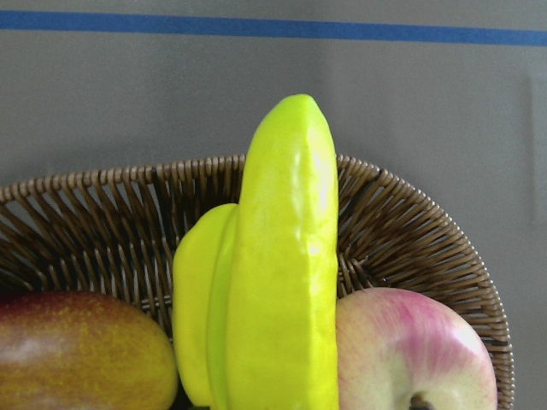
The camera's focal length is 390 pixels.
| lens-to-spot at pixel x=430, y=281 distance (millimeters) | 218 |
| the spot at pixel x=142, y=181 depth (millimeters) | 182 |
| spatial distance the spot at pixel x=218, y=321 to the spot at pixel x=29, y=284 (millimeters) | 117 |
